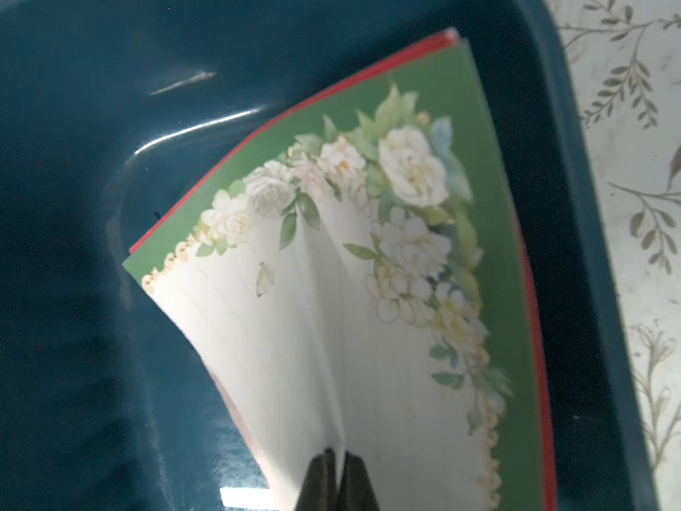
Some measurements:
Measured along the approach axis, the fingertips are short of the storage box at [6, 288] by 3.1 centimetres.
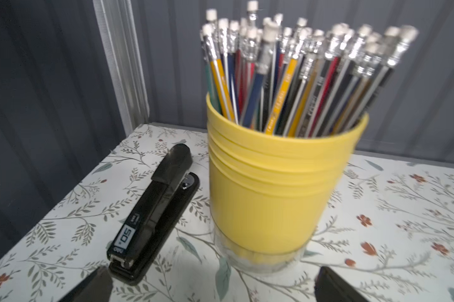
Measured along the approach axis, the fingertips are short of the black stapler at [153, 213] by 10.9 centimetres.
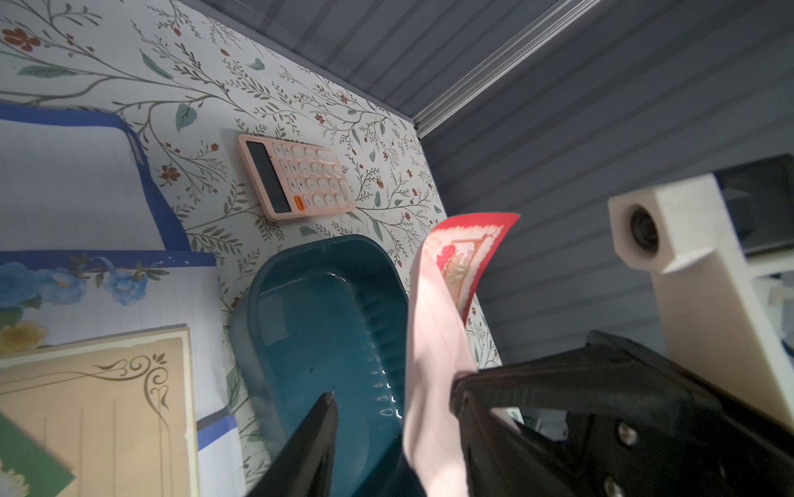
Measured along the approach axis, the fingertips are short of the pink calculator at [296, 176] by 24.6 centimetres.
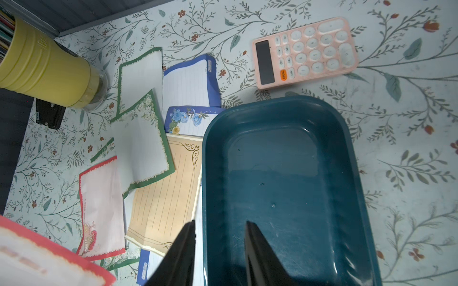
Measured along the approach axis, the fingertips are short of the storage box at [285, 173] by 12.5 centimetres.
